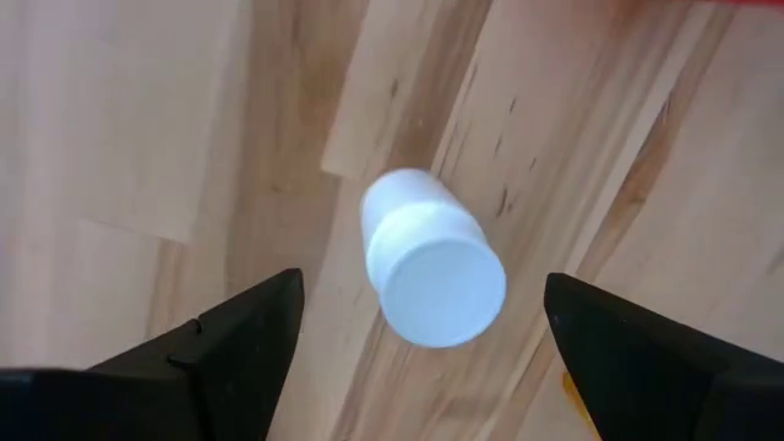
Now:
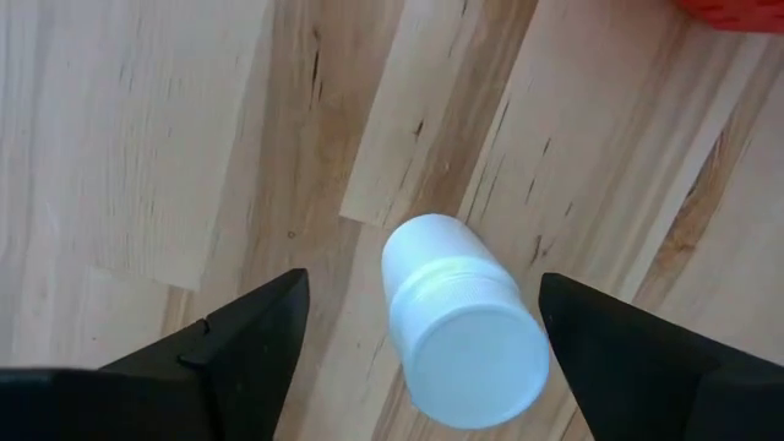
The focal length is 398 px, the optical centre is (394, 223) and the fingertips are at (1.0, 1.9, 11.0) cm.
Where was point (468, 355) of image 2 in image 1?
[435, 283]
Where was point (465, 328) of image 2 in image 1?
[432, 258]
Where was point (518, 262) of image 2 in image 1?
[487, 213]
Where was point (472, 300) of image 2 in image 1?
[438, 236]
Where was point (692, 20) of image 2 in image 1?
out of view
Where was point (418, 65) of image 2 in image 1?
[392, 29]
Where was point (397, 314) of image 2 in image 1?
[374, 257]
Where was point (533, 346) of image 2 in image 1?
[491, 274]
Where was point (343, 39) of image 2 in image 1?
[320, 5]
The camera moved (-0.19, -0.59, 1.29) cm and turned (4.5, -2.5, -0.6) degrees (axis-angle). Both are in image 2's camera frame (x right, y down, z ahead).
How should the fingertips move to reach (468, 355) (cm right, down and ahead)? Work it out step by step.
Same point in image 1: (435, 283)
Lens distortion: small
With the camera's turn undone = (435, 283) rotated by (-4.5, 2.5, 0.6) degrees = (453, 316)
Parallax in y = 316 - 355 = -39 px
Pixels from centre = 316 - 223 = 93 px
Depth = (focal length × move down - pixels from centre × move ahead) / parallax = (398 × (-0.59) - 93 × 1.29) / (-39) = (-234.82 - 119.97) / (-39) = -354.79 / (-39) = 9.1 cm
Right of the camera = (x - centre x) × depth / focal length = (468 - 394) × 9.1 / 398 = 1.7 cm
Down from the camera = (y - centre y) × depth / focal length = (355 - 223) × 9.1 / 398 = 3.0 cm
From the fingertips = (right, down, depth) - fingertips = (1.7, 3.0, 9.1) - (1.0, 1.9, 11.0) = (0.7, 1.1, -1.9) cm
Between the fingers? yes
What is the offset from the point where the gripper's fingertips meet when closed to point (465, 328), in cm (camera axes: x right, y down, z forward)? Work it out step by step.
Same point in image 1: (432, 258)
Lens distortion: small
With the camera's turn undone = (432, 258) rotated by (-4.5, 2.5, 0.6) degrees = (450, 291)
Parallax in y = 291 - 328 = -37 px
Pixels from centre = 291 - 223 = 68 px
Depth = (focal length × move down - pixels from centre × move ahead) / parallax = (398 × (-0.59) - 68 × 1.29) / (-37) = (-234.82 - 87.72) / (-37) = -322.54 / (-37) = 8.7 cm
Right of the camera = (x - centre x) × depth / focal length = (465 - 394) × 8.7 / 398 = 1.6 cm
Down from the camera = (y - centre y) × depth / focal length = (328 - 223) × 8.7 / 398 = 2.3 cm
From the fingertips = (right, down, depth) - fingertips = (1.6, 2.3, 8.7) - (1.0, 1.9, 11.0) = (0.6, 0.4, -2.3) cm
Between the fingers? yes
